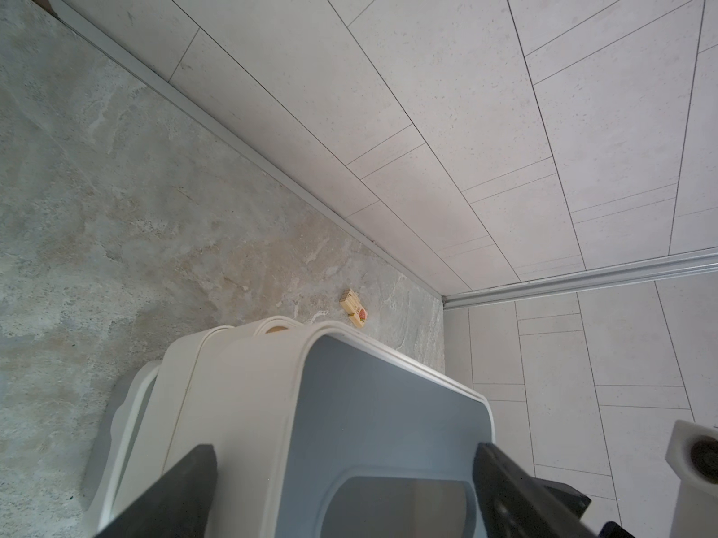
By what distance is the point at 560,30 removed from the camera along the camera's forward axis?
309 millimetres

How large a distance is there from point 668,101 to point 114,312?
24.32 inches

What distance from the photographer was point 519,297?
784 mm

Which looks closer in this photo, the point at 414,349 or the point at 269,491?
the point at 269,491

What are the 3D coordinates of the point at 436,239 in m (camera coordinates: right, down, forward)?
(0.160, -0.055, 0.633)

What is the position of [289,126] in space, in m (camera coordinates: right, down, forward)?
(-0.097, -0.183, 0.419)

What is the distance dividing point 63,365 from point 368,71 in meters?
0.397

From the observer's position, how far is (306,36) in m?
0.330

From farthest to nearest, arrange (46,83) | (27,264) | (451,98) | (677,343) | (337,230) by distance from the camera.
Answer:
(677,343) → (337,230) → (451,98) → (46,83) → (27,264)

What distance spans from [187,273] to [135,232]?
0.197 ft

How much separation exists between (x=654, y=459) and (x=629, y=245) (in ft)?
1.222

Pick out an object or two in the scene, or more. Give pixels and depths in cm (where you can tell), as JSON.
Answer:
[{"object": "top grey-lidded box", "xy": [386, 410]}, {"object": "small wooden block", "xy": [354, 309], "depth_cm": 51.1}]

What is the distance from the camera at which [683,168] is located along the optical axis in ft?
1.434

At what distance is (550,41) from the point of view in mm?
316

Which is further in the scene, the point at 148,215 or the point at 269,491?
the point at 148,215

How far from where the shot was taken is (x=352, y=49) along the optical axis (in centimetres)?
33.6

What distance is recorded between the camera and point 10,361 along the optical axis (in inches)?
8.28

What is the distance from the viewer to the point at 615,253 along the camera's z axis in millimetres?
628
